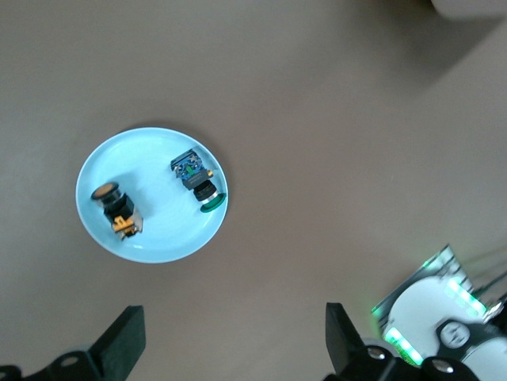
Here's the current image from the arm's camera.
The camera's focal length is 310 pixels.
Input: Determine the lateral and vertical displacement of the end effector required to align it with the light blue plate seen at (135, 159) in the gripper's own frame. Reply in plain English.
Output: In the gripper's own frame, pointing the fingers straight at the light blue plate seen at (135, 159) calls for a shift of 0.142 meters left and 0.086 meters up.
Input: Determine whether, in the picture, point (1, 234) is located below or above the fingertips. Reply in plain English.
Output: In the picture, point (1, 234) is above the fingertips.
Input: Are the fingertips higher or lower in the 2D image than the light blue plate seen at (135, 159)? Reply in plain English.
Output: In the 2D image, the fingertips appear lower than the light blue plate seen at (135, 159).
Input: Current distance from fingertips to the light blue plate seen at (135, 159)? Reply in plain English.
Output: The fingertips are 0.282 meters from the light blue plate.
